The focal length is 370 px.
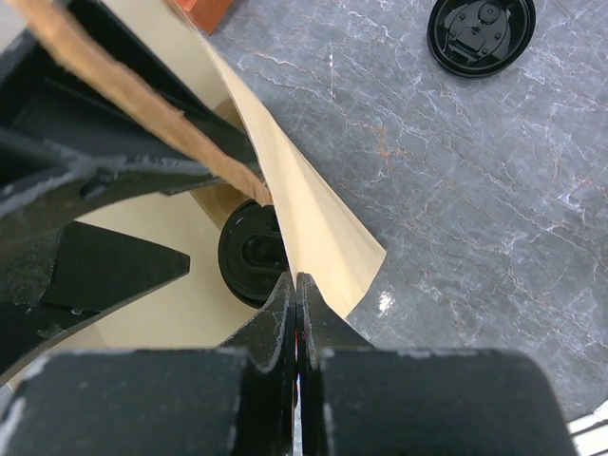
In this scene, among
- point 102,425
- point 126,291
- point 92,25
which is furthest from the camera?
point 126,291

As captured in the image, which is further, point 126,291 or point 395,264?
point 395,264

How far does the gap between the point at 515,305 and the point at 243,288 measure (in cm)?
26.7

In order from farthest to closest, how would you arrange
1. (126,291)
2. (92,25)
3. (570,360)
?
(570,360)
(126,291)
(92,25)

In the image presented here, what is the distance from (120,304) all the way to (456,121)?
1.118ft

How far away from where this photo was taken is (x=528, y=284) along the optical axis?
1.180ft

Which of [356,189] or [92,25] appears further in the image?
[356,189]

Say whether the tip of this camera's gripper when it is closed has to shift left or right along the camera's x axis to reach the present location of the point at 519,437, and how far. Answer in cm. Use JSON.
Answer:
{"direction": "right", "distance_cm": 1.9}

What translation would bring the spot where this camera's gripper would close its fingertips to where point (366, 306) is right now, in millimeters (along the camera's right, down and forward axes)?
(68, 60, 238)

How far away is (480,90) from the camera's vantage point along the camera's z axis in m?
0.363

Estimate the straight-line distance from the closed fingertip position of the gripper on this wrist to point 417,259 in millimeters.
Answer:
258

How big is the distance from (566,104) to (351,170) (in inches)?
8.34

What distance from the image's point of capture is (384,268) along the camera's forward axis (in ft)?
1.255

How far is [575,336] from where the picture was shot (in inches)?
13.92

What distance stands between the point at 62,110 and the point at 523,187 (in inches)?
15.06

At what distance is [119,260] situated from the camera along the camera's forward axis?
0.176 m

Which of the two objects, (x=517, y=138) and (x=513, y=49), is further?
(x=517, y=138)

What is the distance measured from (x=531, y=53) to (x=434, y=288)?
0.246 m

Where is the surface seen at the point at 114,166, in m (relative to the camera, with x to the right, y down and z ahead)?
(-0.044, -0.014, 0.086)

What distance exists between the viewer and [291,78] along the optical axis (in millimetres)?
395

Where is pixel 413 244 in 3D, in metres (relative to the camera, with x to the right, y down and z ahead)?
(0.113, 0.016, 0.377)

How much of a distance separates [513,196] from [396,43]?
0.632 feet

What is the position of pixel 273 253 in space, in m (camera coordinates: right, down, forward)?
(-0.022, 0.019, 0.285)

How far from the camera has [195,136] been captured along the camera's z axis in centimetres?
12.1

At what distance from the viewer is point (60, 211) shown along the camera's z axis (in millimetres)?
80

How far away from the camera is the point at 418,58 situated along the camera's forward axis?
37.3 cm

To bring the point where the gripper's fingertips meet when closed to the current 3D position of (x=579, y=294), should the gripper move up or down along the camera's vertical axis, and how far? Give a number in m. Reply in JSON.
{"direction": "down", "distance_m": 0.042}
